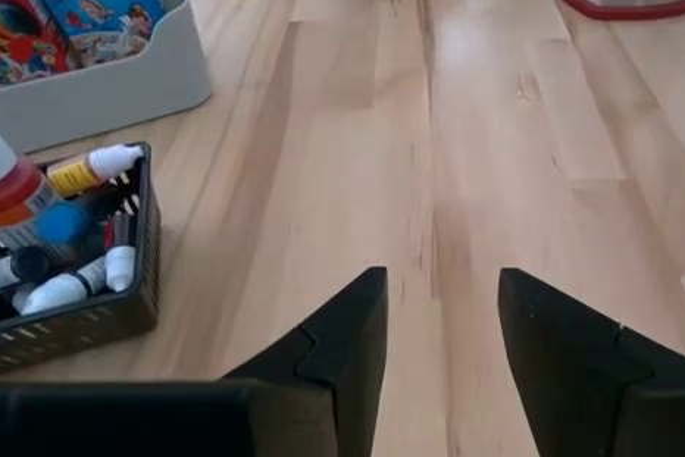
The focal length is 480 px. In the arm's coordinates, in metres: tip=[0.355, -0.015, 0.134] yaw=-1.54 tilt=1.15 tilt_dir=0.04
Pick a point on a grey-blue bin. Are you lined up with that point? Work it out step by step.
Grey-blue bin: at (61, 30)
Spot straight below the gripper: below the image
Gap right in the image ≈ -0.281 m
Gap up in the image ≈ 0.298 m
Image right, in the arm's axes = (cos(yaw), sin(yaw)) = (cos(-1.54), sin(-1.54)) = (0.031, -1.000)
Image up, in the arm's axes = (-sin(yaw), cos(yaw)) = (1.000, 0.031)
Move = gap right · image right + gap up · image up = -0.281 · (0.031, -1.000) + 0.298 · (1.000, 0.031) = (0.289, 0.290) m
New position = tip + move = (0.355, -0.015) + (0.289, 0.290) = (0.644, 0.275) m
Distance to move = √(0.289² + 0.290²) = 0.409 m
Lined up (within 0.02 m)? 0.409 ≥ 0.02, so no
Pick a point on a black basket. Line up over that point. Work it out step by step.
Black basket: at (30, 249)
Spot straight below the gripper: below the image
Gap right in the image ≈ -0.201 m
Gap up in the image ≈ 0.091 m
Image right, in the arm's axes = (cos(yaw), sin(yaw)) = (cos(-1.54), sin(-1.54)) = (0.031, -1.000)
Image up, in the arm's axes = (-sin(yaw), cos(yaw)) = (1.000, 0.031)
Move = gap right · image right + gap up · image up = -0.201 · (0.031, -1.000) + 0.091 · (1.000, 0.031) = (0.085, 0.204) m
New position = tip + move = (0.355, -0.015) + (0.085, 0.204) = (0.440, 0.189) m
Distance to move = √(0.085² + 0.204²) = 0.221 m
Lined up to begin with (within 0.02 m)? 0.221 ≥ 0.02, so no
